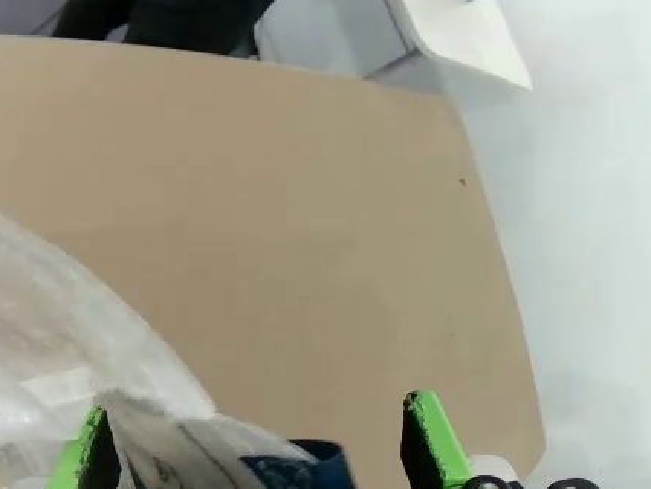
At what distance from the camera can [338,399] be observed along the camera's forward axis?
497 millimetres

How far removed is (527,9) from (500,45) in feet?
0.617

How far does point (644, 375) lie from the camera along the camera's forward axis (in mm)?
1220

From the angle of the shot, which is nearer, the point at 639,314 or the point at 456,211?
the point at 456,211

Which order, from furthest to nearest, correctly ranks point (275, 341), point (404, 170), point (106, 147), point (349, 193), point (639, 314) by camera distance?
point (639, 314), point (404, 170), point (349, 193), point (275, 341), point (106, 147)

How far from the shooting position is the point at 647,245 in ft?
3.944

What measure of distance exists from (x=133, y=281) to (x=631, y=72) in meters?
1.292

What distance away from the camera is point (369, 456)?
19.90 inches

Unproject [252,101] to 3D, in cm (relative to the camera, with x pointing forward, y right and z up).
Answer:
(52.3, -7.0, 14.0)

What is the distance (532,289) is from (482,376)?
78.5 centimetres

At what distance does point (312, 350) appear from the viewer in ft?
1.601

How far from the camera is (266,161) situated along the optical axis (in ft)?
1.682

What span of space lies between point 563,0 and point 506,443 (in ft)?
3.737

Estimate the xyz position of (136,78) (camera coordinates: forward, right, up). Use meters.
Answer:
(0.427, -0.155, 0.140)

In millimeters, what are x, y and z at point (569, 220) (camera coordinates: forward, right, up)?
(1333, 629, 68)

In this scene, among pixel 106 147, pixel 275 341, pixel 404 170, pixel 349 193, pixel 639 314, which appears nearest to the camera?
pixel 106 147

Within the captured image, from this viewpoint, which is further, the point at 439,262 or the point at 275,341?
the point at 439,262

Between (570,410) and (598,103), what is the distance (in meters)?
0.811

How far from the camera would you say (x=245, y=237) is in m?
0.467

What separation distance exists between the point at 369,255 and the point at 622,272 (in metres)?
0.959

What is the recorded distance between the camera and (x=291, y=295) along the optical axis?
48.8cm

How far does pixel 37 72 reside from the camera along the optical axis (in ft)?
1.177

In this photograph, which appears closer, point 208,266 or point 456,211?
point 208,266
